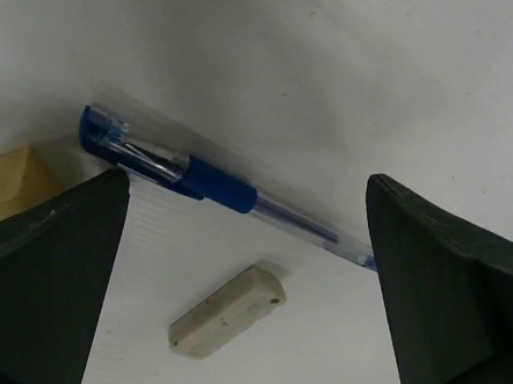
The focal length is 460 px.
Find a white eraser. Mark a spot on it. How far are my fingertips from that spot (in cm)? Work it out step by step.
Where the fingertips would meet: at (244, 179), depth ≈ 14.9 cm
White eraser: at (251, 295), depth ≈ 18.8 cm
Forward = object depth − fingertip depth = 18.8 − 14.9 = 3.9 cm
Right of the fingertips ≈ 0.1 cm
Down from the fingertips ≈ 5.3 cm
Distance = √(forward² + right² + down²) = √(3.9² + 0.1² + 5.3²) = 6.6 cm
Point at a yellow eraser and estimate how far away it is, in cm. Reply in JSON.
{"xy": [19, 183], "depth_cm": 12.2}
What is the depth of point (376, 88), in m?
0.15
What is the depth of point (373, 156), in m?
0.17
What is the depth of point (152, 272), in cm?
17.9
